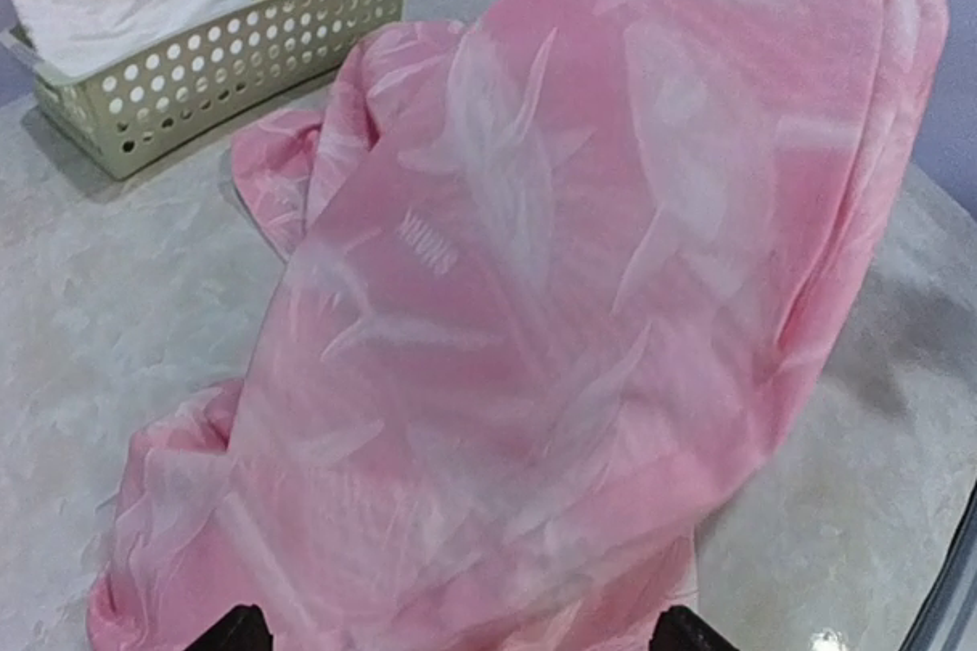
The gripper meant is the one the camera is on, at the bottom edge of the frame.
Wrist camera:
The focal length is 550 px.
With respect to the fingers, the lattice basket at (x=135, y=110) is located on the left.
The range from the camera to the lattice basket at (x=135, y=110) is 27 cm.
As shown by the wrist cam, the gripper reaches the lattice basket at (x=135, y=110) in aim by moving up.
